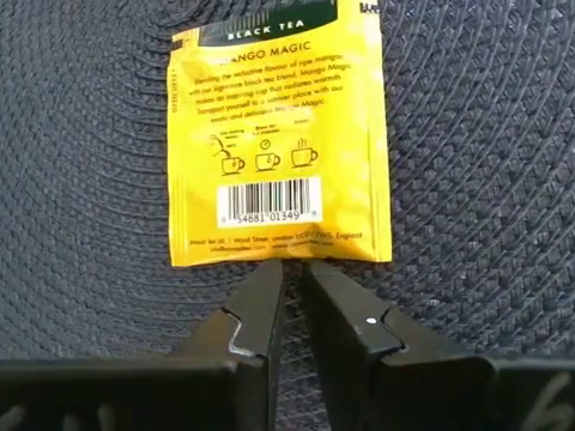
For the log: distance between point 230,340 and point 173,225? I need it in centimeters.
5.4 cm.

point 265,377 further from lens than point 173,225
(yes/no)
No.

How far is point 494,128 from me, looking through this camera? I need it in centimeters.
9.4 cm.

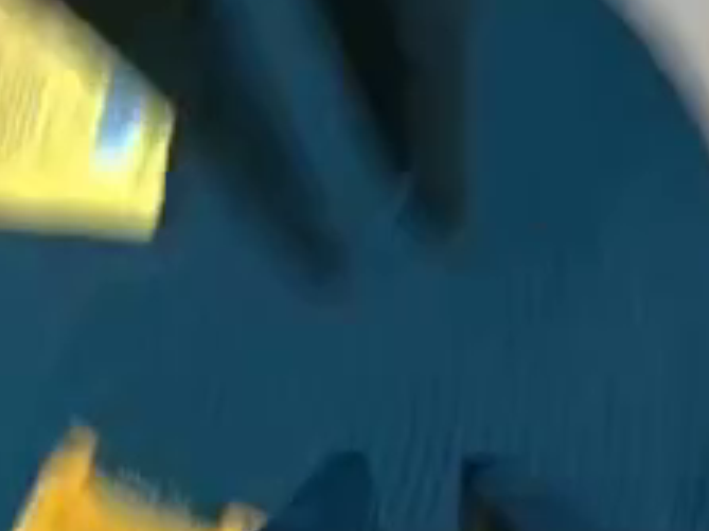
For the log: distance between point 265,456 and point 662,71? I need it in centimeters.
15.4 cm.

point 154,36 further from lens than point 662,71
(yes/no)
No.

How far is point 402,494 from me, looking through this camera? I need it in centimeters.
27.3 cm.

